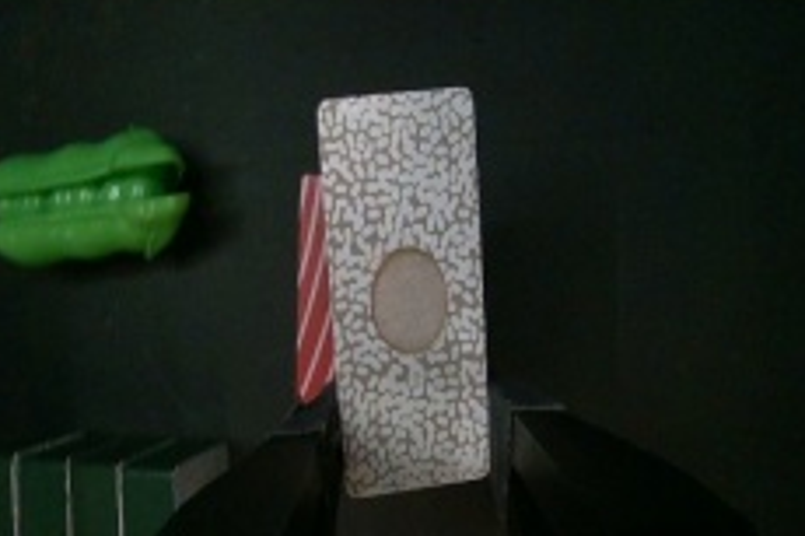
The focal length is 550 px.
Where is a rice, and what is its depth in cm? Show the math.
Position in the image: (404, 278)
Endpoints: (334, 295), (481, 288)
Apparent span = √((481 − 334)² + (295 − 288)²) = 147 px
Real span ≈ 3.4 cm
Distance = focal length × real span ÷ apparent span = 550 × 3.4 ÷ 147 = 12.7 cm
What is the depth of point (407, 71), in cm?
20.3
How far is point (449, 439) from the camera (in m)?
0.13
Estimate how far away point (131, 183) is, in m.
0.19
